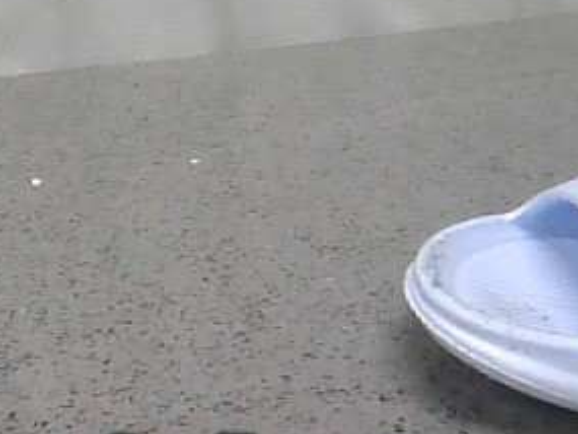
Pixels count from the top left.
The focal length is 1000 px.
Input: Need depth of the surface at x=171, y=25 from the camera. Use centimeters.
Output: 61.7 centimeters.
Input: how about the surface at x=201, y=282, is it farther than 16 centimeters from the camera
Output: Yes.
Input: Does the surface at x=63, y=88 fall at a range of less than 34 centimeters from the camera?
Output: No.
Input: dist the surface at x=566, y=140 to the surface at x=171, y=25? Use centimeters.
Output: 27.2 centimeters.
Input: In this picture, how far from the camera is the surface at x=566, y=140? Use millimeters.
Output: 442 millimeters.
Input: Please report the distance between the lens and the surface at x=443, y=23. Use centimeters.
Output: 63.9 centimeters.
